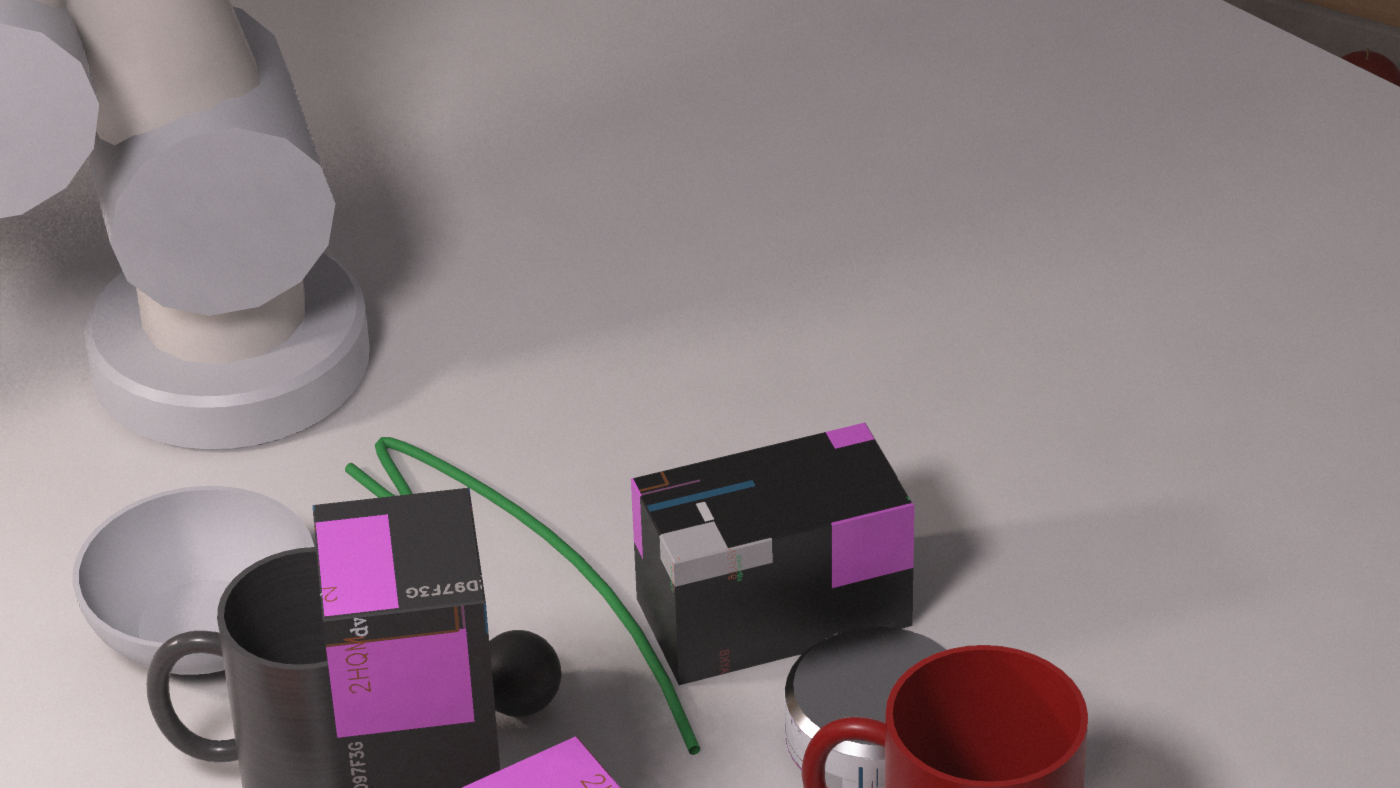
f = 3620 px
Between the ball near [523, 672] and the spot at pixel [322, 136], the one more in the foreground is the ball near [523, 672].
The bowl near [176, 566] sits 174 cm from the camera.
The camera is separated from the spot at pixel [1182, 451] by 180 cm.
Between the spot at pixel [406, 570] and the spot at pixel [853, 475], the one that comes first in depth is the spot at pixel [406, 570].
